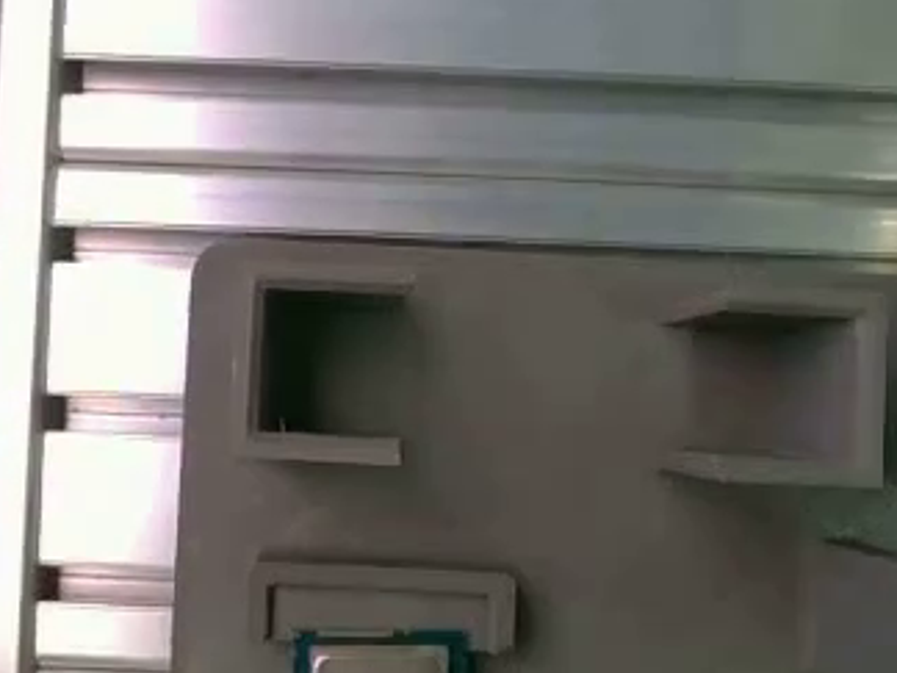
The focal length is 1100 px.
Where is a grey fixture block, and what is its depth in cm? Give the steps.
Location: (294, 596)
Opposite edges: (250, 597), (512, 612)
Apparent size = √((512 − 250)² + (612 − 597)²) = 262 px
Actual size ≈ 5.7 cm
Distance from the camera = focal length × actual size / apparent size = 1100 × 5.7 / 262 = 23.9 cm
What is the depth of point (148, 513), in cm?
25.7
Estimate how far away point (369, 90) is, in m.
0.262
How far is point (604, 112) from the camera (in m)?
0.261
